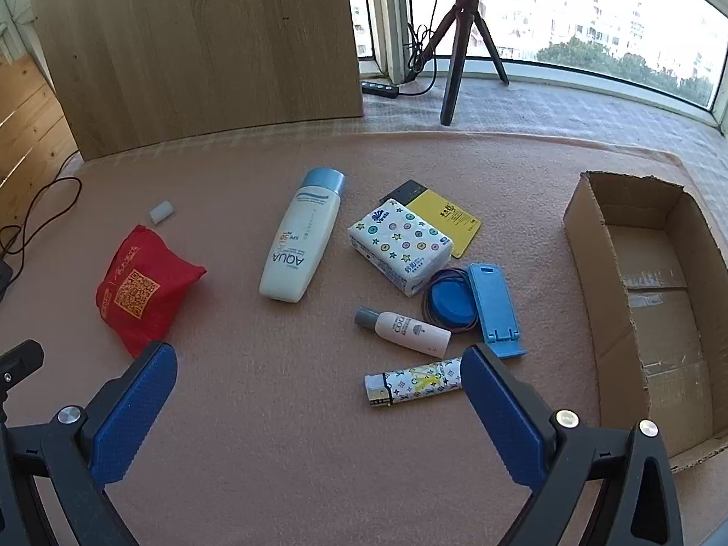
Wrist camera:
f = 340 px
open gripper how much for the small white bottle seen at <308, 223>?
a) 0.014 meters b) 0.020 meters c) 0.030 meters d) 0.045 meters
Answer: d
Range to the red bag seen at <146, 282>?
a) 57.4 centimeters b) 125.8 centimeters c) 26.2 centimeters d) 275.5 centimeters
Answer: c
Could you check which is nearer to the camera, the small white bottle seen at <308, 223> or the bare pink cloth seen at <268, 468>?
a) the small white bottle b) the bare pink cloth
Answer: b
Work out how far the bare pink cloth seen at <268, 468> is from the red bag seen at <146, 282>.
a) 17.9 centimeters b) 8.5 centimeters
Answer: a
